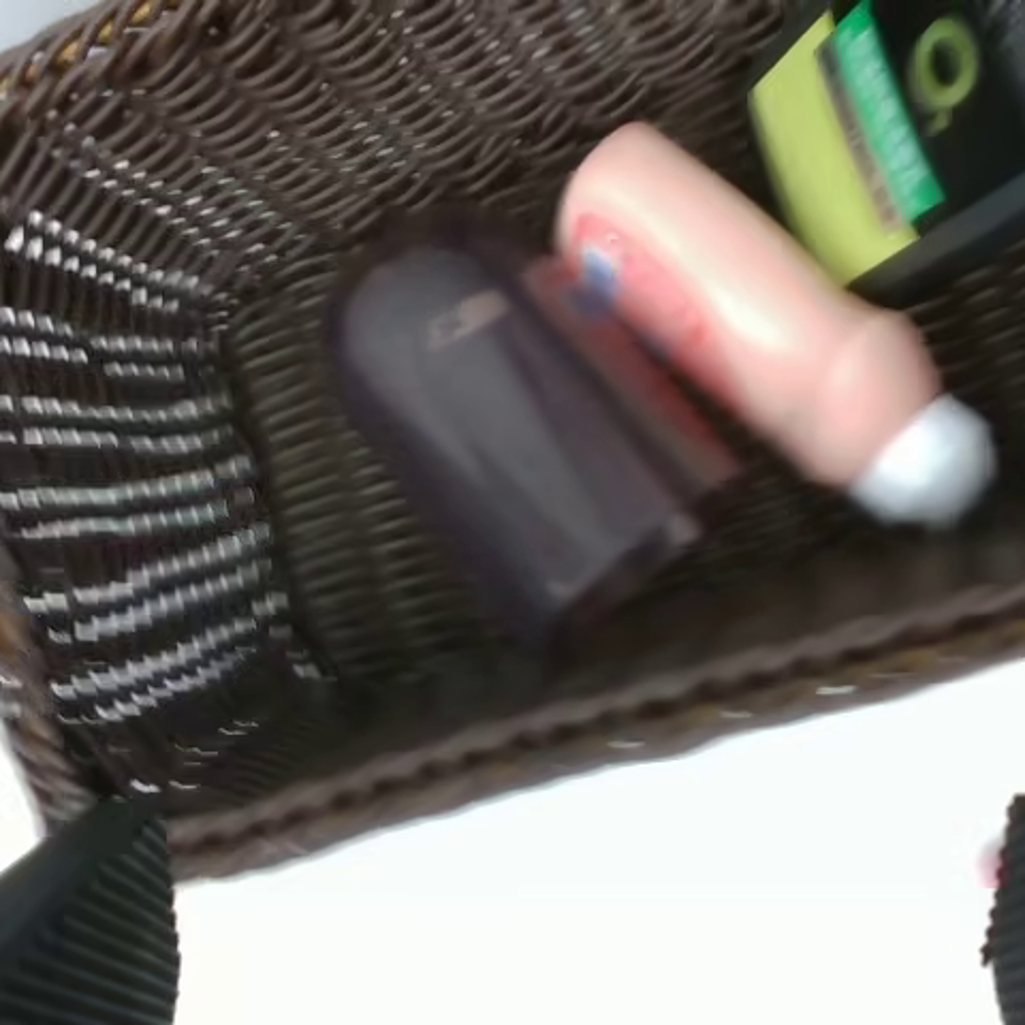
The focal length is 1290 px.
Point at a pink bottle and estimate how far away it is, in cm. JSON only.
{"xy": [757, 323], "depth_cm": 29.0}
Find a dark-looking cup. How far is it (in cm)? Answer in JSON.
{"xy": [502, 451], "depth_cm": 31.0}
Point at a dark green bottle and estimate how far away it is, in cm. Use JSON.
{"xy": [951, 107], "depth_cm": 24.8}
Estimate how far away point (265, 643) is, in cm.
37.6
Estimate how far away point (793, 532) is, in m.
0.334
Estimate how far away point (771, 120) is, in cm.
30.0
